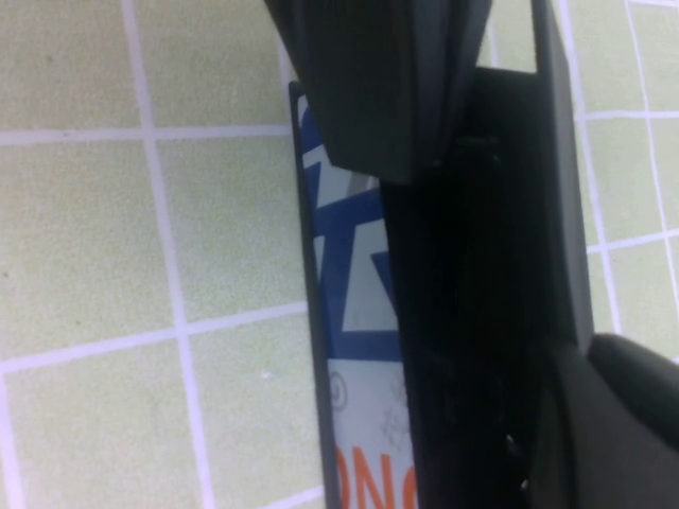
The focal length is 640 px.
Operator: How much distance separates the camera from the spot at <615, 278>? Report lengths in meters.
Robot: 0.227
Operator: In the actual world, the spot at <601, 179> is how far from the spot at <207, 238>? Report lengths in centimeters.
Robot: 14.7
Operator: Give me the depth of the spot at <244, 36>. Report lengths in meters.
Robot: 0.167
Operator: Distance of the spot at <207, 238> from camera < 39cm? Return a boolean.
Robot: true
